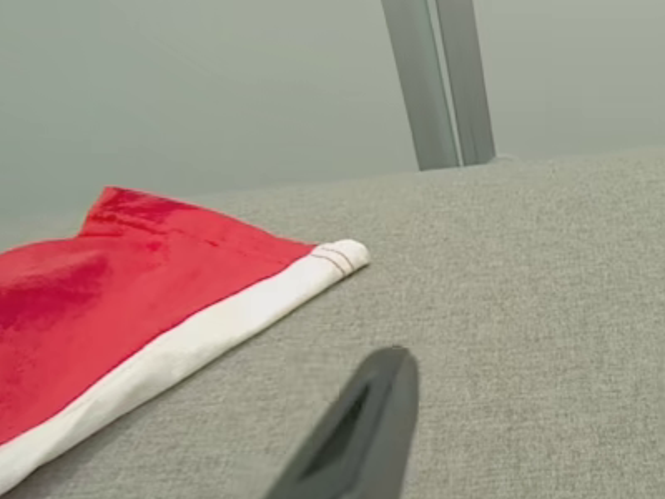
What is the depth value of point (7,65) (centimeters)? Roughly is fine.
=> 82
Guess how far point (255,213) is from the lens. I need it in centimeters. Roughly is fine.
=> 45
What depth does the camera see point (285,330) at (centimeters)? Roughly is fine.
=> 33
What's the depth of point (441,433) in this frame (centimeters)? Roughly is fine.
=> 26
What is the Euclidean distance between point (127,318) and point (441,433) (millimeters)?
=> 150
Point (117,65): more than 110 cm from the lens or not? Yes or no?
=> no
